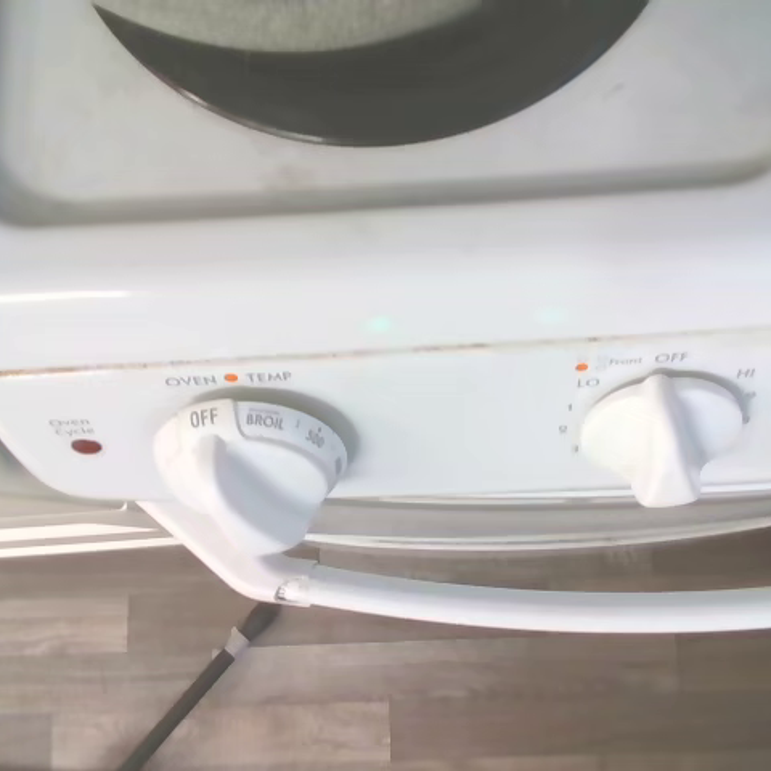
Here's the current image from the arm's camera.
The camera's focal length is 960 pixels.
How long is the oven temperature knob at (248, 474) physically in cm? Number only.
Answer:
5.4
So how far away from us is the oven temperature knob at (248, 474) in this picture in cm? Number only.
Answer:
29.2
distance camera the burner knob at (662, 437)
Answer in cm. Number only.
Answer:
28.9
